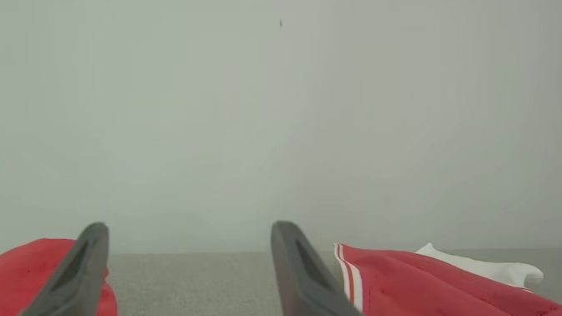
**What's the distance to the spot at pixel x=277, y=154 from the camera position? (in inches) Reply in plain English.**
The spot at pixel x=277, y=154 has a depth from the camera of 23.8 inches.

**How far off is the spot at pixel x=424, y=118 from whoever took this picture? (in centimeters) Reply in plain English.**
In this image, the depth of the spot at pixel x=424, y=118 is roughly 64.1 centimeters.

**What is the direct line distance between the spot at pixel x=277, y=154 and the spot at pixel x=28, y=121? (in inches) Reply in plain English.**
distance from the spot at pixel x=277, y=154 to the spot at pixel x=28, y=121 is roughly 13.9 inches

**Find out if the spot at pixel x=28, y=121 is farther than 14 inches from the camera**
yes

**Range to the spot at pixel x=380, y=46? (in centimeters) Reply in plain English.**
The estimated depth of the spot at pixel x=380, y=46 from the camera is 60.3 centimeters.

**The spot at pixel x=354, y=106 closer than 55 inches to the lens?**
yes

